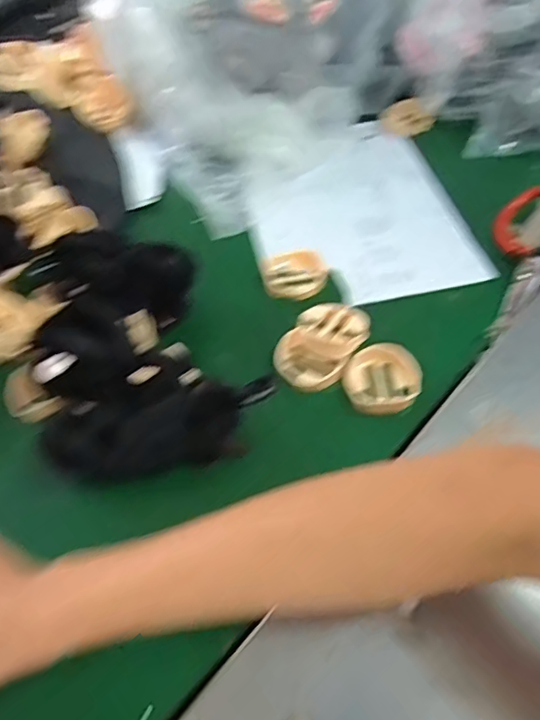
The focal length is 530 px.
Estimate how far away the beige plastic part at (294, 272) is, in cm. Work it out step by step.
Endpoints: (261, 275), (328, 275)
Physical span ≈ 6.6 cm
Span in the image = 328 - 261 = 67 px
Distance from the camera = focal length × physical span / span in the image = 530 × 6.6 / 67 = 52.2 cm
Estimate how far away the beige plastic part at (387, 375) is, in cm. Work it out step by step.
Endpoints: (341, 379), (422, 379)
Physical span ≈ 6.7 cm
Span in the image = 422 - 341 = 81 px
Distance from the camera = focal length × physical span / span in the image = 530 × 6.7 / 81 = 43.8 cm
